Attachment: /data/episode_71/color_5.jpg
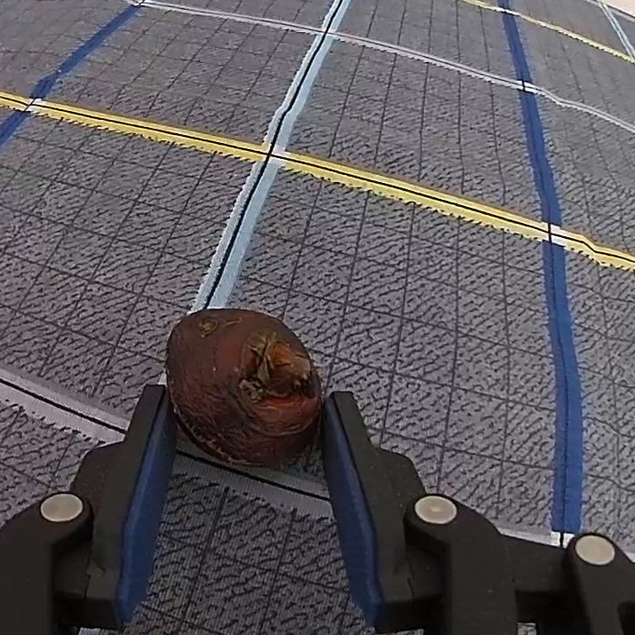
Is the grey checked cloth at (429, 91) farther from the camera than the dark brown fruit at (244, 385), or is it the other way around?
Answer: The grey checked cloth is further.
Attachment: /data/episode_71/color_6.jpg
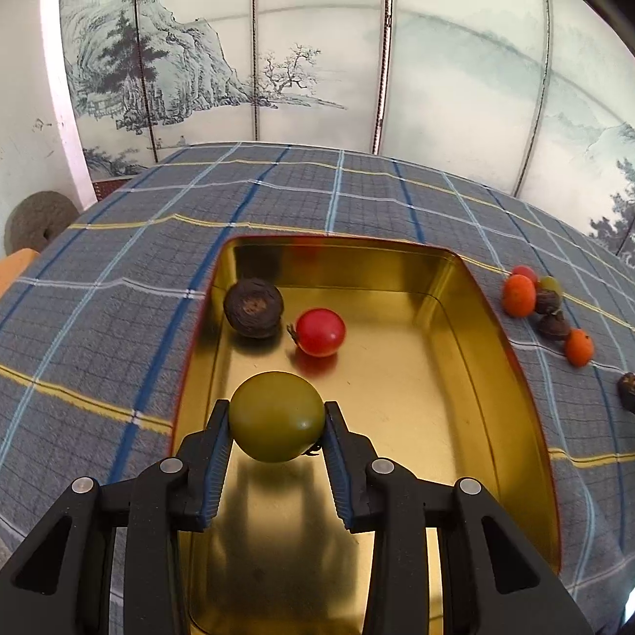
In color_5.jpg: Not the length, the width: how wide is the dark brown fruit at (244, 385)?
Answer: Somewhere near 3.3 cm.
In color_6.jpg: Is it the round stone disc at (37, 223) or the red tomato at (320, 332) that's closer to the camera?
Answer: Pretty sure it's the red tomato.
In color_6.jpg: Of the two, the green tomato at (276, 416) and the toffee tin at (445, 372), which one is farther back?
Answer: The toffee tin, it's more distant.
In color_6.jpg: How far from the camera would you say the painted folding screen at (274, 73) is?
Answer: Approximately 76.1 cm.
